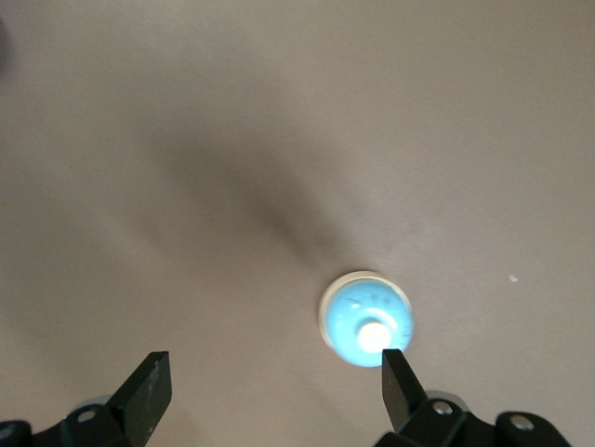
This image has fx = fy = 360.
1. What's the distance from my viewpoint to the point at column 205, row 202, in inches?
~10.2 in.
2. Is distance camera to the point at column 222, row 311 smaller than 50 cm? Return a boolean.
True
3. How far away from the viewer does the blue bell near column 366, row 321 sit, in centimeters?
~22.5 cm.
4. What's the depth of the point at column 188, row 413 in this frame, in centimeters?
~27.8 cm.
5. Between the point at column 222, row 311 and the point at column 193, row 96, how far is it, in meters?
~0.156 m.
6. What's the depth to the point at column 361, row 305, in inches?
~9.1 in.
